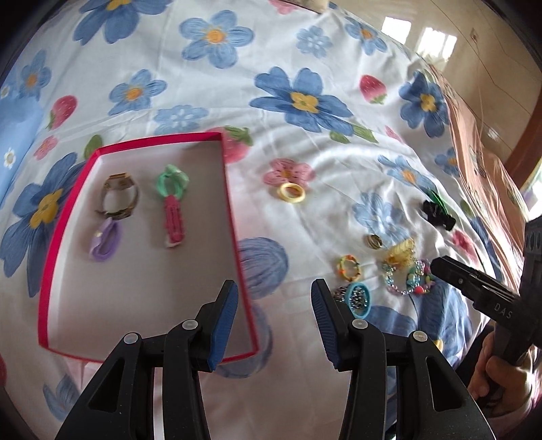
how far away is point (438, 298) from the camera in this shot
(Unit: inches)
7.8 in from the camera.
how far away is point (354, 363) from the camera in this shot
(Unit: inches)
2.4 in from the camera.
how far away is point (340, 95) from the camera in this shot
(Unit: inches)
20.3 in from the camera.
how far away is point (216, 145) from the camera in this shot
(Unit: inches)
11.1 in from the camera.
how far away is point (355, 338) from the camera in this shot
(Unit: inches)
2.7 in from the camera.
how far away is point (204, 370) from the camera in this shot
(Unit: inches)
2.5 in from the camera.
